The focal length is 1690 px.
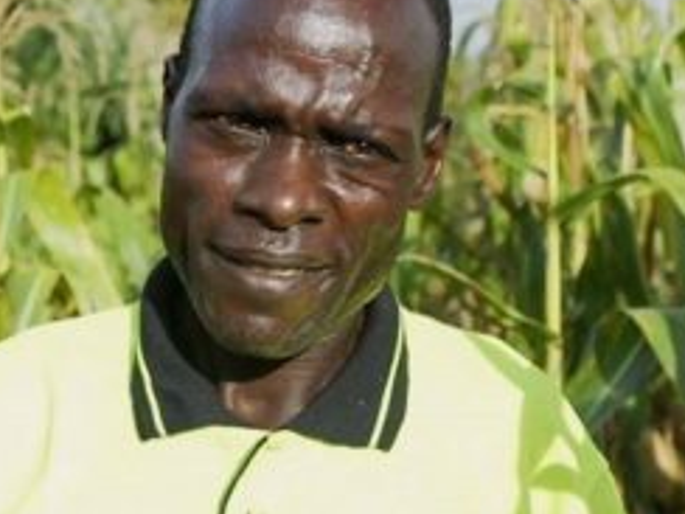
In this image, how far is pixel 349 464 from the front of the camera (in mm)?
1052

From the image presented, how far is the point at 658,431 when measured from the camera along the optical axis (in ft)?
7.33

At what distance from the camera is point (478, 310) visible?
2331 mm

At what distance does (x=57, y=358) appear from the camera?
1142mm

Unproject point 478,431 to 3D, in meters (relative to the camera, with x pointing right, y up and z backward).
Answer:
(0.09, -0.11, -1.10)

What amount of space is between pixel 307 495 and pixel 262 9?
30 centimetres

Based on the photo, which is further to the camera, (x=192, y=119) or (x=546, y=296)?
(x=546, y=296)

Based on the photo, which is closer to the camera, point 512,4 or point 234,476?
point 234,476

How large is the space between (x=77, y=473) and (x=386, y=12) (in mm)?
345

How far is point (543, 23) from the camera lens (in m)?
2.40

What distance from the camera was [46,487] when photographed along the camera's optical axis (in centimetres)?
105

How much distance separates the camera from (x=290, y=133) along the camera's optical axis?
3.31 feet

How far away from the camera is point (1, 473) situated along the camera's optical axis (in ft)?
3.52

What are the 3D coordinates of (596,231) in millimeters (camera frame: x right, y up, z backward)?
(303, 30, -2086)

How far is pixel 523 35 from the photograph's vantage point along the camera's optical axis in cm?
262

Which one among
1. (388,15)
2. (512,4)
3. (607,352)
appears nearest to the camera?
(388,15)

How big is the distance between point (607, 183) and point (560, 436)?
0.66 metres

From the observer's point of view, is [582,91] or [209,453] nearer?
[209,453]

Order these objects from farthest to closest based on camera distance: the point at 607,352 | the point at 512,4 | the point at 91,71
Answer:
the point at 91,71 > the point at 512,4 > the point at 607,352

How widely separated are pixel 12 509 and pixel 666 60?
1.37 metres

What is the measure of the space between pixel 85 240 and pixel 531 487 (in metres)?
1.16

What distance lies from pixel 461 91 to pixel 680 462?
4.23 ft

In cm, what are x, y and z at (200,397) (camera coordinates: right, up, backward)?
(-9, -9, -109)
